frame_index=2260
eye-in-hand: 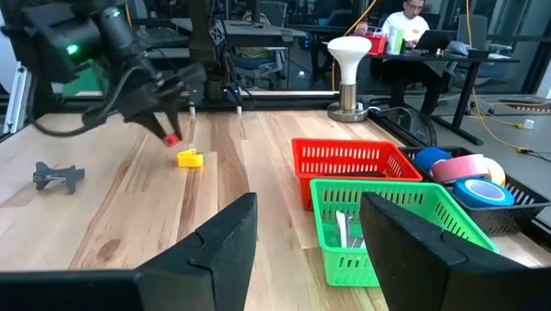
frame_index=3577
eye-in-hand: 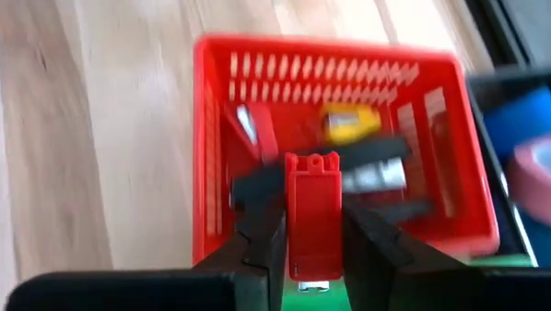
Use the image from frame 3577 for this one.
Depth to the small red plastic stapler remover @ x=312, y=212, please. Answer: 9.0 cm from the camera.
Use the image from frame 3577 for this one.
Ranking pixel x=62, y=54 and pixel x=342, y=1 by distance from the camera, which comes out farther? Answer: Pixel x=342, y=1 is the more distant one.
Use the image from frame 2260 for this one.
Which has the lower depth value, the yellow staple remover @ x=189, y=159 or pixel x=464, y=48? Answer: The nearer one is the yellow staple remover @ x=189, y=159.
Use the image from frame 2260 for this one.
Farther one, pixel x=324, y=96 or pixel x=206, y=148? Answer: Pixel x=324, y=96, it's more distant.
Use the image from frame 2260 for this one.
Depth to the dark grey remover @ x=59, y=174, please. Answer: Roughly 40.1 cm from the viewpoint.
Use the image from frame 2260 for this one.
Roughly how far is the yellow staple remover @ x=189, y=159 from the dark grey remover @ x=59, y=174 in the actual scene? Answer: It's about 16.9 cm.
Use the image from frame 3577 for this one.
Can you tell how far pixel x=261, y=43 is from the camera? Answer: 15.7 cm, roughly.
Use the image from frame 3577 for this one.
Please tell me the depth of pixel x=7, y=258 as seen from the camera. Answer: Roughly 16.2 cm from the viewpoint.
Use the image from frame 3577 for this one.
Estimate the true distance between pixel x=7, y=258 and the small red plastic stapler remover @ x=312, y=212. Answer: Looks like 17.3 cm.
